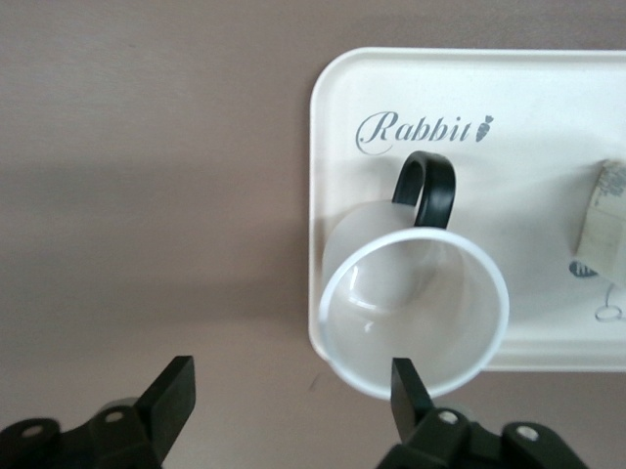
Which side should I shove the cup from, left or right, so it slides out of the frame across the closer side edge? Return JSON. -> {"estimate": "left"}
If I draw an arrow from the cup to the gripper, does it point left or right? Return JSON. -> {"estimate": "left"}
